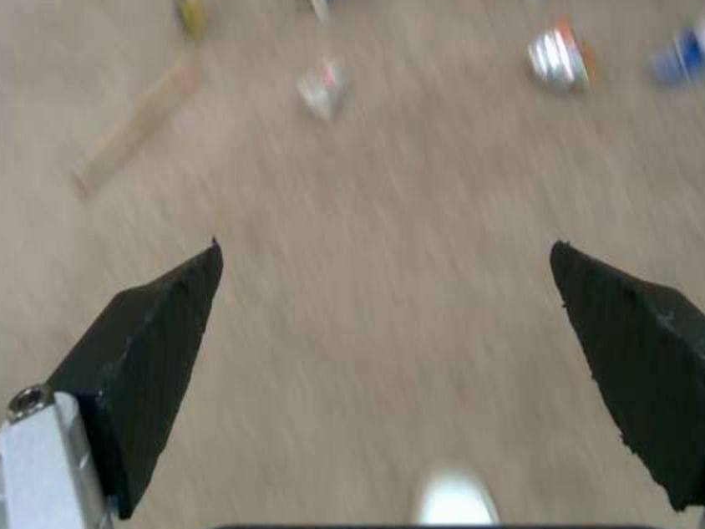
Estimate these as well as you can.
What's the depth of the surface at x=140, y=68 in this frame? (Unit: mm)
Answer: 767 mm
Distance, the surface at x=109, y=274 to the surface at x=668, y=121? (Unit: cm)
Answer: 82.4 cm
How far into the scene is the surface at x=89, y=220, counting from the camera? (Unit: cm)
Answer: 62.7 cm
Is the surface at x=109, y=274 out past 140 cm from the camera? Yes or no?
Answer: No
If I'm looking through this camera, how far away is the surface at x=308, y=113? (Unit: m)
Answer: 0.660 m
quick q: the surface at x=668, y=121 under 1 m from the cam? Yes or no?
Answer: Yes
